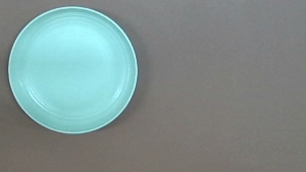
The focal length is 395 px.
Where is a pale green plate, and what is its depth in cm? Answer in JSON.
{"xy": [71, 69], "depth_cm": 61.6}
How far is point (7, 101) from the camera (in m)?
0.636
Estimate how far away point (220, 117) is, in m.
0.635
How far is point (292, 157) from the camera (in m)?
0.642
